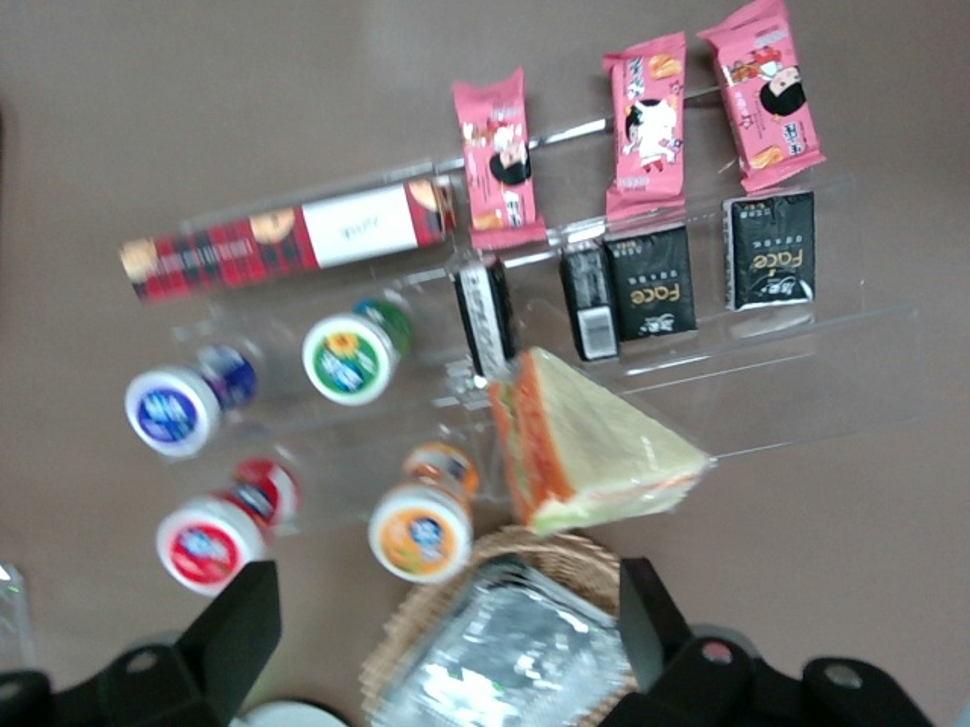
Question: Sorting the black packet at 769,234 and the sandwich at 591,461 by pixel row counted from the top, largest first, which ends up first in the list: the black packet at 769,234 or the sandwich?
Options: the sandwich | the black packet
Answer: the sandwich

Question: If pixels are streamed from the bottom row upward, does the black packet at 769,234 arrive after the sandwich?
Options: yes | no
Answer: yes

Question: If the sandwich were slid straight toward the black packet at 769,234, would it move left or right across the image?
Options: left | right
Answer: right

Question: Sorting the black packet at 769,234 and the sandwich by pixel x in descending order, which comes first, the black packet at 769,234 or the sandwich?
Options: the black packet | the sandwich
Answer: the black packet

